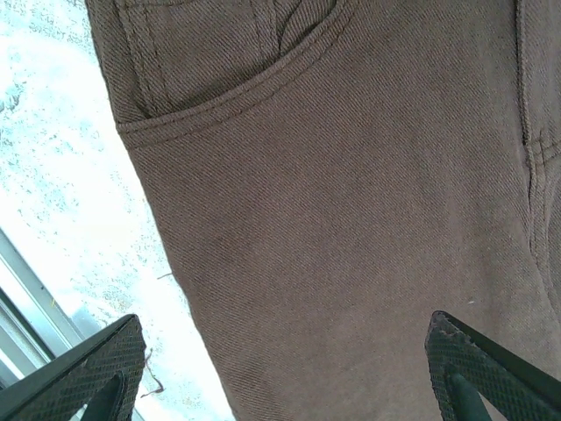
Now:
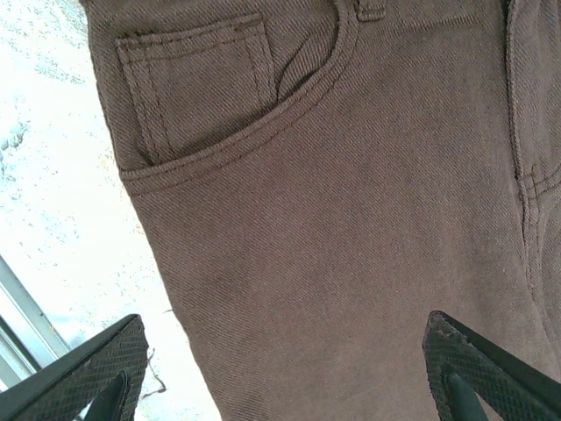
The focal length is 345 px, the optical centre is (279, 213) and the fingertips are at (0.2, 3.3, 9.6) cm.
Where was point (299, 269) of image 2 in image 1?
[301, 233]
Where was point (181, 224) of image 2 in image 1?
[180, 180]
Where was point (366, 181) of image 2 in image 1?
[371, 142]
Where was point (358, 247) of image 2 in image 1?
[362, 211]
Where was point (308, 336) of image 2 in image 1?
[310, 303]
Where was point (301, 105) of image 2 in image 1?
[303, 59]
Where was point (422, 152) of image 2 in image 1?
[427, 112]
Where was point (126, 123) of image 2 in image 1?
[123, 72]
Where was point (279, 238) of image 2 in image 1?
[281, 199]
